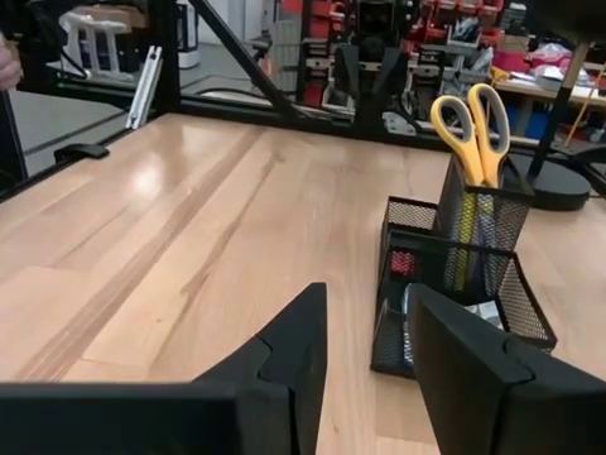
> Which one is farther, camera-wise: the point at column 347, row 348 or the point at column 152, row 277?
The point at column 152, row 277.
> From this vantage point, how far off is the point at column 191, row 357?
About 10.5 inches.
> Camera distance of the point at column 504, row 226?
About 12.0 inches.
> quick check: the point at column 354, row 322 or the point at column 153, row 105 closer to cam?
The point at column 354, row 322.
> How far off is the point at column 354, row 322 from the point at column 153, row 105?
About 23.0 inches.
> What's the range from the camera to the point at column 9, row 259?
About 13.3 inches.
